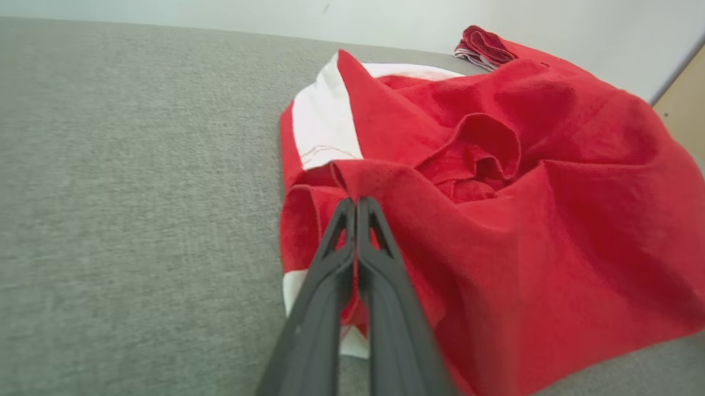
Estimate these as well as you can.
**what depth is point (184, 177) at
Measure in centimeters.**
14.7 centimetres

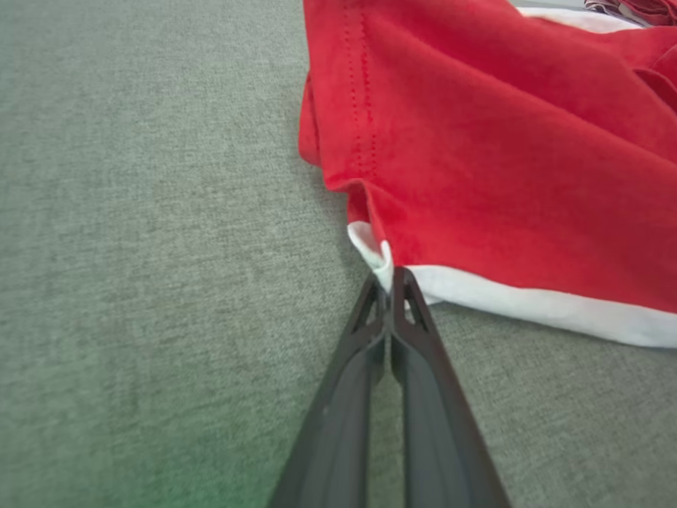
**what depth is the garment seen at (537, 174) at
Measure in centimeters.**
10.5 centimetres

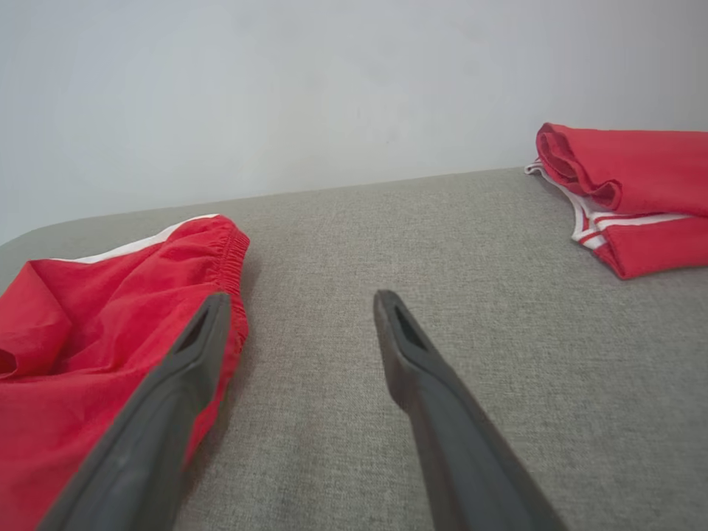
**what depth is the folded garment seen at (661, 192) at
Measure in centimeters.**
21.4 centimetres

